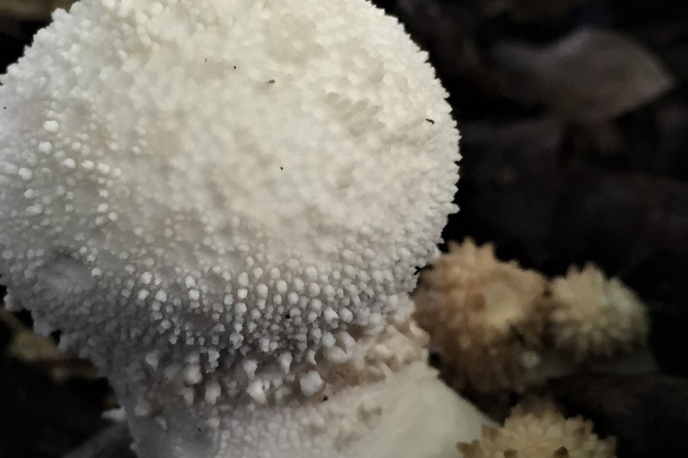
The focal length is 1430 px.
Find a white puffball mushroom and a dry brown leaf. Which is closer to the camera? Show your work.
White puffball mushroom: pixel (242, 235), depth ~ 10.6 cm
Dry brown leaf: pixel (585, 74), depth ~ 17.5 cm
Comparison: 10.6 < 17.5
Closer to the camera: white puffball mushroom
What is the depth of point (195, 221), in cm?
10.6
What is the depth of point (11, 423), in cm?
15.0
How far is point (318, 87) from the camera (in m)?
0.108
